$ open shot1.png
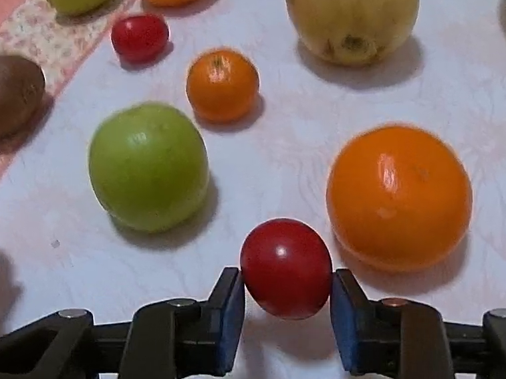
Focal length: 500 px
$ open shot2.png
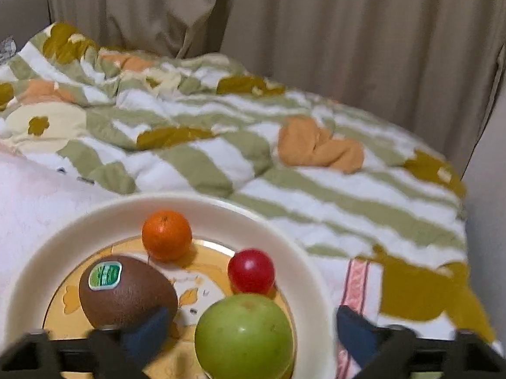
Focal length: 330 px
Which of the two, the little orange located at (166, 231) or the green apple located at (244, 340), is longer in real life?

The green apple.

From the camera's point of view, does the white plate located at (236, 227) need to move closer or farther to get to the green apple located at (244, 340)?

Closer.

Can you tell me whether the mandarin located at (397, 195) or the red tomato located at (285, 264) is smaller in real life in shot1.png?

The red tomato.

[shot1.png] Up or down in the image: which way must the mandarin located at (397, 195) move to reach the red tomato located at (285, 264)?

Down.

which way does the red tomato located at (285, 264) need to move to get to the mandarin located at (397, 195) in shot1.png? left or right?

Right.

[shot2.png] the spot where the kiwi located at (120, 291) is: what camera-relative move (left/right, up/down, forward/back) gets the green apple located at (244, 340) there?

Left: 65 mm, up: 21 mm, forward: 8 mm.

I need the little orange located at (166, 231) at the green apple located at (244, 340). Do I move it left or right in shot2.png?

Right.

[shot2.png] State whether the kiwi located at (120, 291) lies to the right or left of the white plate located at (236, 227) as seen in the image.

Left.

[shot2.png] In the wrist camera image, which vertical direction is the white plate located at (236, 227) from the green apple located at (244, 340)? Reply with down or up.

Up.

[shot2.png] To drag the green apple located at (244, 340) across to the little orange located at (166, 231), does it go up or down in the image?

Up.

